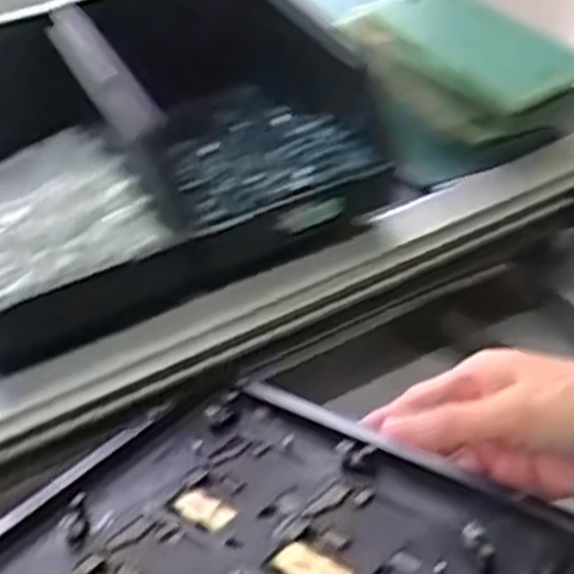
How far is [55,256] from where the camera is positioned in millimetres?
524

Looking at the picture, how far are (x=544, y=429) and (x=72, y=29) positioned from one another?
41.0 centimetres

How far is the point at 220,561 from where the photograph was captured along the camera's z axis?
15.52 inches

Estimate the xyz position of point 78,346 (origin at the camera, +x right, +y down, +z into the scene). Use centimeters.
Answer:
(-13.2, 3.8, 54.1)

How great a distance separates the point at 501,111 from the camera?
655 millimetres

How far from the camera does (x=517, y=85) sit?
650mm

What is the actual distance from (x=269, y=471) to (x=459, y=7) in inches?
16.47

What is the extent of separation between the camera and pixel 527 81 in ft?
2.120

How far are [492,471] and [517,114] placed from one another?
326 mm

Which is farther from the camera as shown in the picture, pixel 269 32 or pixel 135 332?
pixel 269 32

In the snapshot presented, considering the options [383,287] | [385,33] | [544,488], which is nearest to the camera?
[544,488]

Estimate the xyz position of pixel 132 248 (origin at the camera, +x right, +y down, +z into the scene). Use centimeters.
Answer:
(-9.6, -2.4, 53.3)

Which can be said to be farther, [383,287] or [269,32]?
[269,32]

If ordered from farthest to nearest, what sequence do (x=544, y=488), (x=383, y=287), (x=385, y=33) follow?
(x=385, y=33) > (x=383, y=287) > (x=544, y=488)

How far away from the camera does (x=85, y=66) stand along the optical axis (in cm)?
56.2

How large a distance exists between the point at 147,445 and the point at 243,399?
0.195ft

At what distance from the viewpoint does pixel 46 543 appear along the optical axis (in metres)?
0.412

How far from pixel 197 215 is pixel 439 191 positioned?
17.7 centimetres

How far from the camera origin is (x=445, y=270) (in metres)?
0.609

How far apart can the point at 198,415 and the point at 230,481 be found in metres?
0.051

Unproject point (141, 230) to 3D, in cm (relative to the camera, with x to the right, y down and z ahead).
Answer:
(-9.3, -3.6, 54.5)

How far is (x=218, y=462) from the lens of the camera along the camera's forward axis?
1.501 ft
